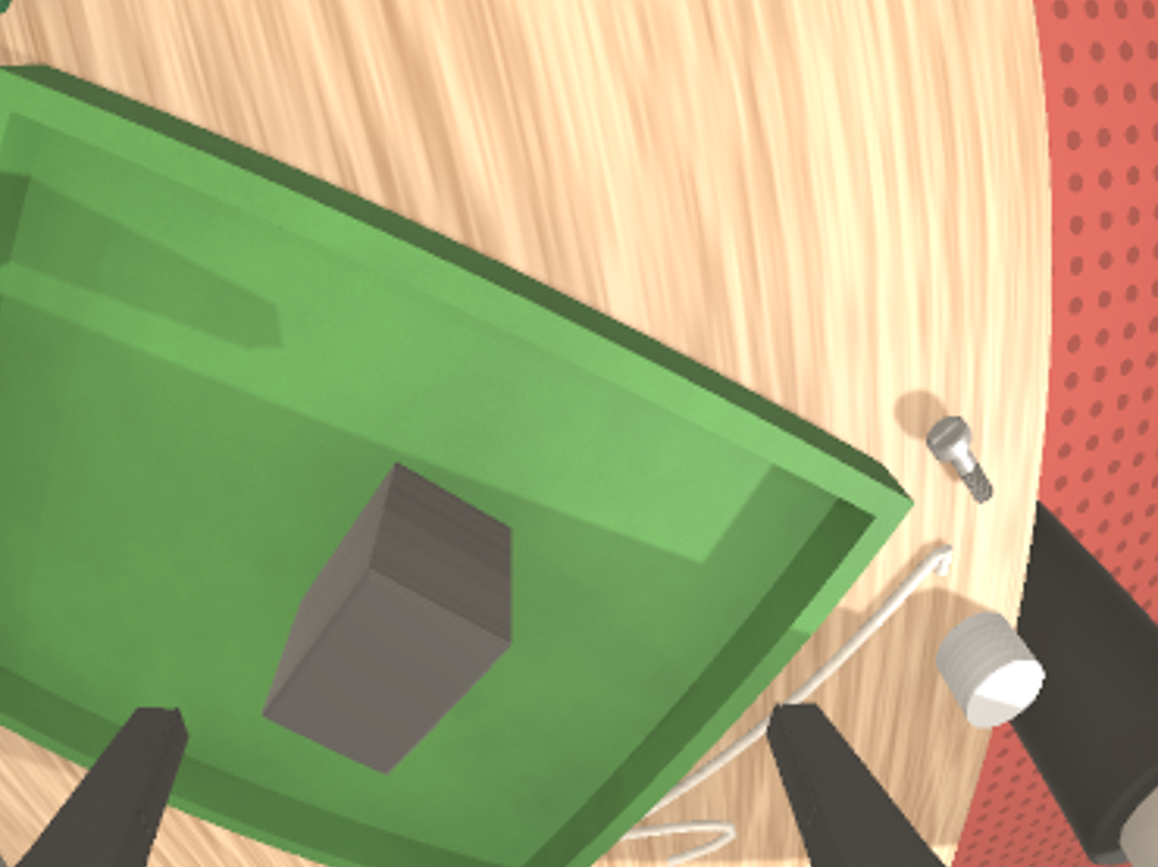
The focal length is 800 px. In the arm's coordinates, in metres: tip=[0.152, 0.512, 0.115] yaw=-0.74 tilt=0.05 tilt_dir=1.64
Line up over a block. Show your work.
Block: pixel (395, 624)
Where the gripper would land: (481, 629)
Error right in the picture ≈ -0.016 m
Error up in the picture ≈ 0.001 m
Picture right, in the arm's axes = (cos(yaw), sin(yaw)) = (cos(-0.74), sin(-0.74)) = (0.738, -0.674)
Picture up, in the arm's axes = (-sin(yaw), cos(yaw)) = (0.674, 0.738)
Move = error right × picture right + error up × picture up = -0.016 × (0.738, -0.674) + 0.001 × (0.674, 0.738) = (-0.011, 0.012) m
New position = tip + move = (0.152, 0.512) + (-0.011, 0.012) = (0.141, 0.524) m
Distance to move = √((-0.011)² + 0.012²) = 0.016 m
Lined up before moving (within 0.02 m)? 0.016 < 0.02, so yes
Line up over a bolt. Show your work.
Bolt: pixel (956, 446)
Where the gripper would land: (481, 629)
Error right in the picture ≈ 0.109 m
Error up in the picture ≈ 0.021 m
Picture right, in the arm's axes = (cos(yaw), sin(yaw)) = (cos(-0.74), sin(-0.74)) = (0.738, -0.674)
Picture up, in the arm's axes = (-sin(yaw), cos(yaw)) = (0.674, 0.738)
Move = error right × picture right + error up × picture up = 0.109 × (0.738, -0.674) + 0.021 × (0.674, 0.738) = (0.095, -0.058) m
New position = tip + move = (0.152, 0.512) + (0.095, -0.058) = (0.247, 0.454) m
Distance to move = √(0.095² + (-0.058)²) = 0.111 m
Lined up before moving (within 0.02 m)? 0.111 ≥ 0.02, so no
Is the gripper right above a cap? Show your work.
Cap: pixel (987, 668)
Where the gripper would land: (481, 629)
Error right in the picture ≈ 0.138 m
Error up in the picture ≈ -0.043 m
Picture right, in the arm's axes = (cos(yaw), sin(yaw)) = (cos(-0.74), sin(-0.74)) = (0.738, -0.674)
Picture up, in the arm's axes = (-sin(yaw), cos(yaw)) = (0.674, 0.738)
Move = error right × picture right + error up × picture up = 0.138 × (0.738, -0.674) + (-0.043) × (0.674, 0.738) = (0.073, -0.125) m
New position = tip + move = (0.152, 0.512) + (0.073, -0.125) = (0.225, 0.387) m
Distance to move = √(0.073² + (-0.125)²) = 0.145 m
Lined up (within 0.02 m)? 0.145 ≥ 0.02, so no
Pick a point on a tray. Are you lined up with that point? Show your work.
Tray: pixel (248, 439)
Where the gripper would land: (481, 629)
Error right in the picture ≈ -0.055 m
Error up in the picture ≈ 0.017 m
Picture right, in the arm's axes = (cos(yaw), sin(yaw)) = (cos(-0.74), sin(-0.74)) = (0.738, -0.674)
Picture up, in the arm's axes = (-sin(yaw), cos(yaw)) = (0.674, 0.738)
Move = error right × picture right + error up × picture up = -0.055 × (0.738, -0.674) + 0.017 × (0.674, 0.738) = (-0.029, 0.050) m
New position = tip + move = (0.152, 0.512) + (-0.029, 0.050) = (0.123, 0.562) m
Distance to move = √((-0.029)² + 0.050²) = 0.058 m
Lined up (within 0.02 m)? 0.058 ≥ 0.02, so no
